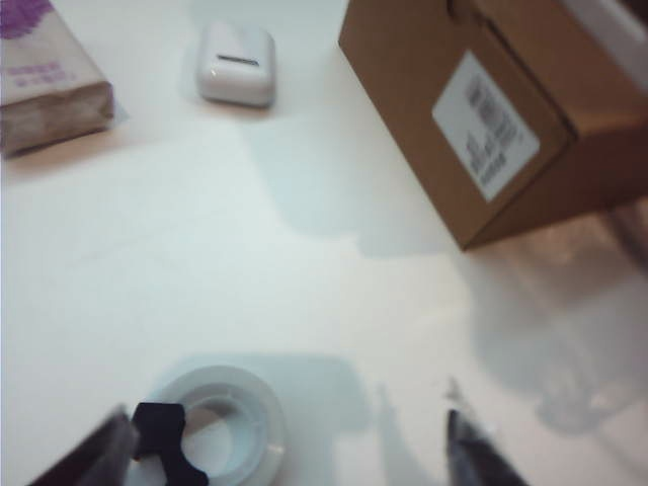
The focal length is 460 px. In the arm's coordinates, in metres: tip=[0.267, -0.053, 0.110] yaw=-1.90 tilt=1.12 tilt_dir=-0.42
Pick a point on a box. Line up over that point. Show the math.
Box: at (516, 118)
Where the gripper would land: (259, 483)
Offset right in the picture ≈ 0.085 m
Offset up in the picture ≈ 0.128 m
Picture right, in the arm's axes = (cos(yaw), sin(yaw)) = (cos(-1.90), sin(-1.90)) = (-0.323, -0.946)
Picture up, in the arm's axes = (-sin(yaw), cos(yaw)) = (0.946, -0.323)
Move = offset right × picture right + offset up × picture up = 0.085 × (-0.323, -0.946) + 0.128 × (0.946, -0.323) = (0.094, -0.122) m
Target = tip + move = (0.267, -0.053) + (0.094, -0.122) = (0.361, -0.175) m
Length of the move = √(0.094² + (-0.122)²) = 0.154 m
Lined up to begin with (within 0.02 m)? 0.154 ≥ 0.02, so no
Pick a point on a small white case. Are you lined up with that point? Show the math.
Small white case: at (235, 71)
Where the gripper would land: (259, 483)
Offset right in the picture ≈ -0.035 m
Offset up in the picture ≈ 0.183 m
Picture right, in the arm's axes = (cos(yaw), sin(yaw)) = (cos(-1.90), sin(-1.90)) = (-0.323, -0.946)
Picture up, in the arm's axes = (-sin(yaw), cos(yaw)) = (0.946, -0.323)
Move = offset right × picture right + offset up × picture up = -0.035 × (-0.323, -0.946) + 0.183 × (0.946, -0.323) = (0.184, -0.026) m
Target = tip + move = (0.267, -0.053) + (0.184, -0.026) = (0.451, -0.079) m
Length of the move = √(0.184² + (-0.026)²) = 0.186 m
Lined up (within 0.02 m)? 0.186 ≥ 0.02, so no
